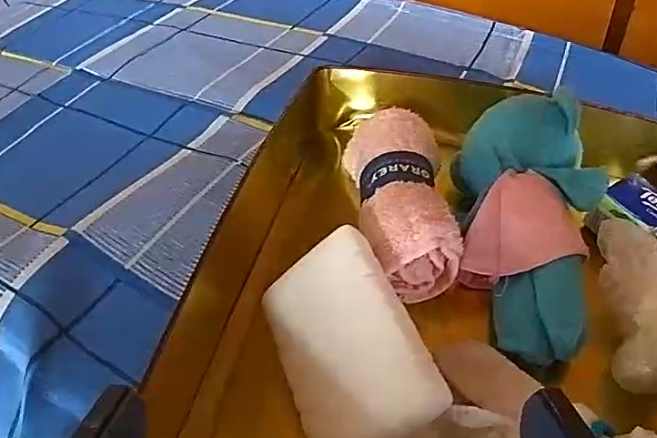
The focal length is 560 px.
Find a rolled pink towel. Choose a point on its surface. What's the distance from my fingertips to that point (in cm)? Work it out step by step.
Where the fingertips would meet: at (332, 383), depth ~ 13.1 cm
Rolled pink towel: at (401, 211), depth ~ 25.9 cm
Ahead = object depth - fingertip depth = 25.9 - 13.1 = 12.8 cm
Right of the fingertips ~ 3.2 cm
Down from the fingertips ~ -4.7 cm
Distance = sqrt(ahead**2 + right**2 + down**2) = sqrt(12.8**2 + 3.2**2 + (-4.7)**2) = 14.0 cm
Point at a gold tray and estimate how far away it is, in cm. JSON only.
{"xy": [236, 258], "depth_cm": 26.1}
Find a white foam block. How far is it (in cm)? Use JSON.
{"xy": [349, 345], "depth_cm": 21.5}
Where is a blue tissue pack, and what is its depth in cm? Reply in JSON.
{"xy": [654, 208], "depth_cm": 28.5}
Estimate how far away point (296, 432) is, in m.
0.225
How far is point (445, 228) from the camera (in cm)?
25.3
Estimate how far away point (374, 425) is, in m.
0.195
